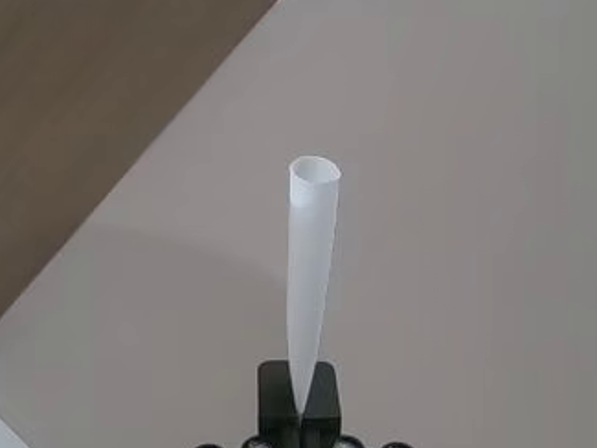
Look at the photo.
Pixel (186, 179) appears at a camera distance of 26.0 in.
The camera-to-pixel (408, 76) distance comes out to 25.7 in.
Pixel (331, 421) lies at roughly 6.1 in from the camera.
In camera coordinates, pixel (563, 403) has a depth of 23.9 in.
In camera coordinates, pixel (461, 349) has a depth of 24.5 in.
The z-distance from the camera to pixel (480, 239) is 24.8 in.
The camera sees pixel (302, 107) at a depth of 26.0 in.
